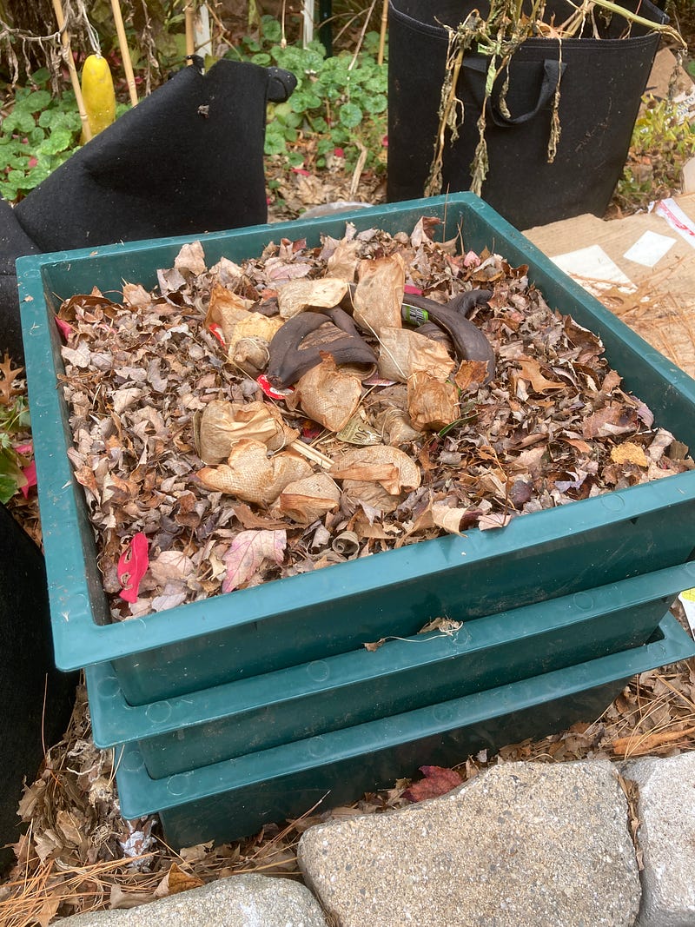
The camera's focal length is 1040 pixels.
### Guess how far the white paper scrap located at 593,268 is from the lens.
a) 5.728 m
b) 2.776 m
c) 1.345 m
c)

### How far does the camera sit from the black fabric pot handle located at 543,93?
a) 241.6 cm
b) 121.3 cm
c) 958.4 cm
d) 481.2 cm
b)

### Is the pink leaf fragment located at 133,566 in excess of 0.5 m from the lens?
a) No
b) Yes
b)

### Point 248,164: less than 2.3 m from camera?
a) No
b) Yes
b)

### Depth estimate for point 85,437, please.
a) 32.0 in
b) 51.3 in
a)

